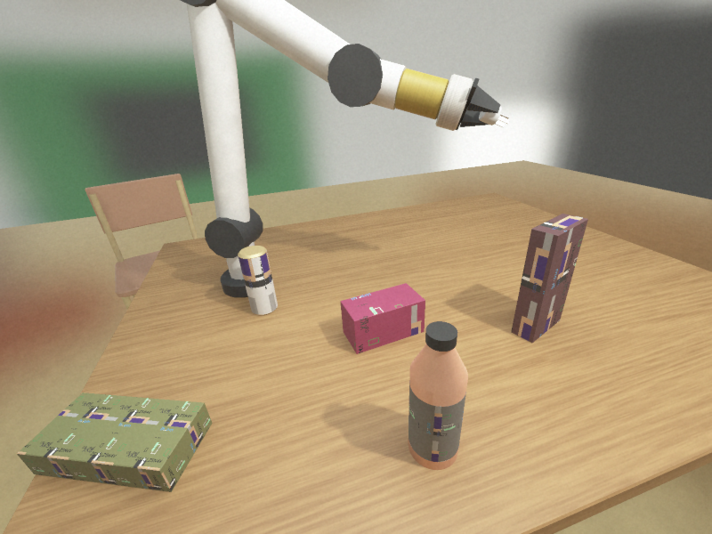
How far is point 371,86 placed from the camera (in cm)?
51.3

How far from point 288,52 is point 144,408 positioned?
55.7 cm

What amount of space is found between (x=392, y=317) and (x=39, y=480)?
49.3 cm

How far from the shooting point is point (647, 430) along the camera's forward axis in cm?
40.4

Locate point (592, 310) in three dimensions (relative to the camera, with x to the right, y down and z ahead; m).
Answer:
(0.442, 0.081, 0.619)

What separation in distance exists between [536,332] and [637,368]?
0.457 ft

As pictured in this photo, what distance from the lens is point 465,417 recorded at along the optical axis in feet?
1.422

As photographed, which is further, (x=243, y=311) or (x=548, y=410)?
(x=243, y=311)

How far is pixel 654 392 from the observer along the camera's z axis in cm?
45.2

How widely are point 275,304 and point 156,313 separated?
0.844ft

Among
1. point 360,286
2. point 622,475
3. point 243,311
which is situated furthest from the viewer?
point 360,286

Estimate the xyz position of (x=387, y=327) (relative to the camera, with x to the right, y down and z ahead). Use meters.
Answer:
(0.053, 0.100, 0.551)

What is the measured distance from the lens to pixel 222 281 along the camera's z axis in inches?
28.78

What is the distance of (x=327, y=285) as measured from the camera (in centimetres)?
75.8

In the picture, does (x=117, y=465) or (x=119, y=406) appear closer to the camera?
(x=117, y=465)

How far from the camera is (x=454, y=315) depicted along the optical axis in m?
0.629

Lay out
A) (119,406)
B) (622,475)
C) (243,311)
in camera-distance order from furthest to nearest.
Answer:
(243,311), (119,406), (622,475)

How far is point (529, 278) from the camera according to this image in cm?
51.6

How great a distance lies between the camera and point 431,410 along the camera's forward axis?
1.096 ft

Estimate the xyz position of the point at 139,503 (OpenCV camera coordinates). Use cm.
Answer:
(-23.8, 25.9, 36.3)

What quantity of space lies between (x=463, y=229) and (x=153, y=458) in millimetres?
907

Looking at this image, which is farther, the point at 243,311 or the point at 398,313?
the point at 243,311

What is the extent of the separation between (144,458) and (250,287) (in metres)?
0.320
